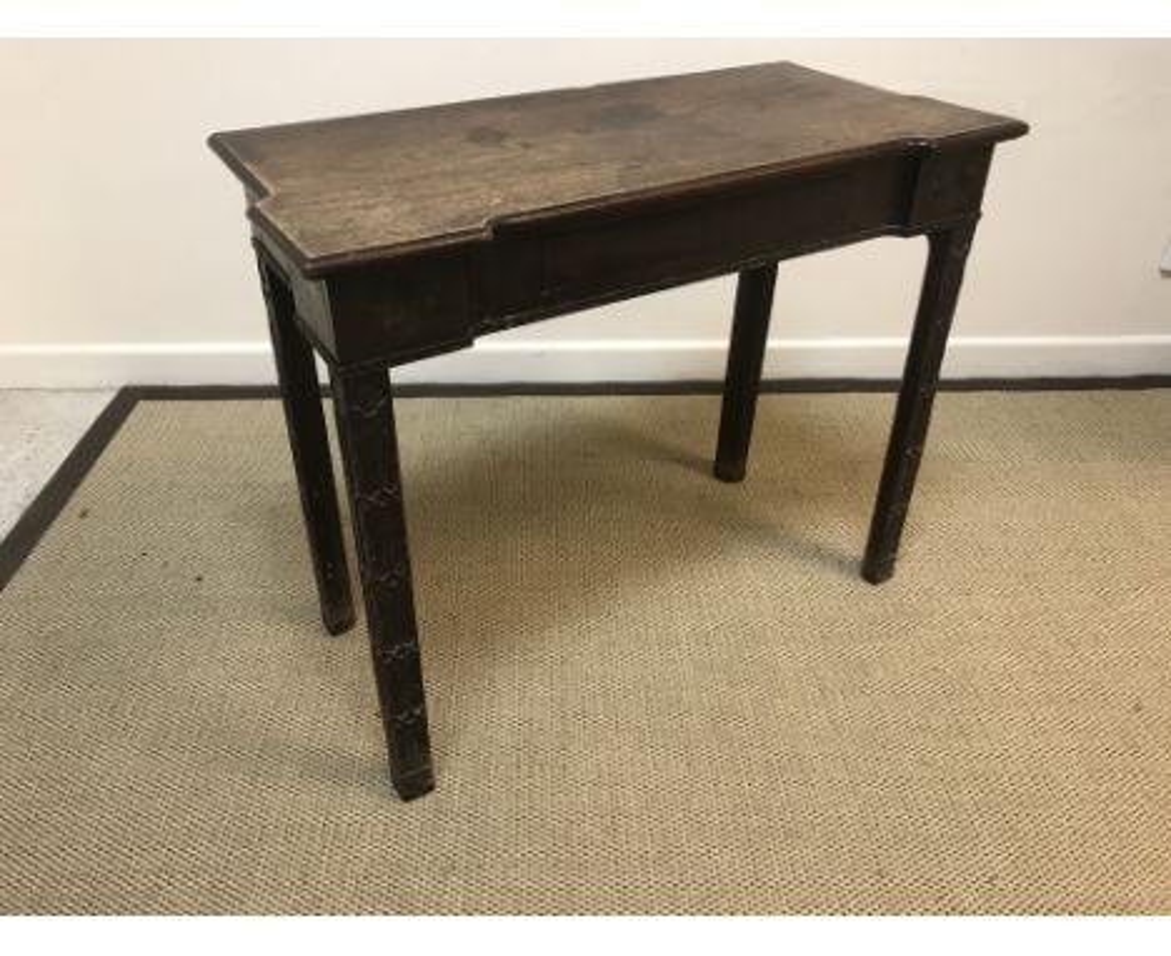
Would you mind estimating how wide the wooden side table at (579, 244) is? about 1.08 m
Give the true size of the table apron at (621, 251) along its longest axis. about 0.93 m
